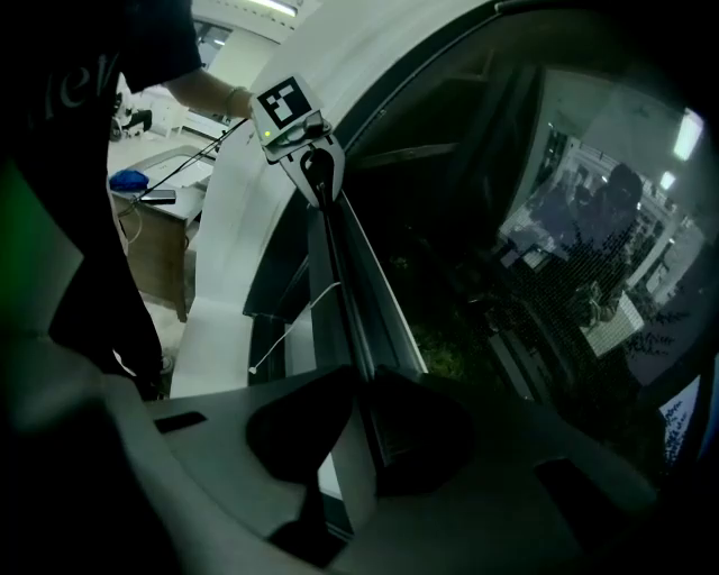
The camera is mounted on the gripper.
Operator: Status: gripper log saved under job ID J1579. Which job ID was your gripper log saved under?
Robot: J1579
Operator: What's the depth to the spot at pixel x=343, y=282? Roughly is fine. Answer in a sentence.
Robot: The distance between the camera and the spot at pixel x=343, y=282 comes out to 152 mm.
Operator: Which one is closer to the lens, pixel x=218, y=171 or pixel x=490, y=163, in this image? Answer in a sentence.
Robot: Comparing pixel x=218, y=171 with pixel x=490, y=163, the nearer to the camera is pixel x=218, y=171.
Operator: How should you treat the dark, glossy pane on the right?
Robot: Gently, without knocking or scratching it.
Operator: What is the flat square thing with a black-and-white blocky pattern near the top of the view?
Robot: It is a printed square visual marker mounted on a hand-held gripper.
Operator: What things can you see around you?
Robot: I can see a person in dark clothes, a gripper with a square marker, a dark reflective window, a white panel, a thin white cord and a desk with a blue item on it.
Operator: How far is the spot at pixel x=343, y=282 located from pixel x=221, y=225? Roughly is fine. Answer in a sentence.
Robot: The straight-line distance between the spot at pixel x=343, y=282 and pixel x=221, y=225 is 531 mm.
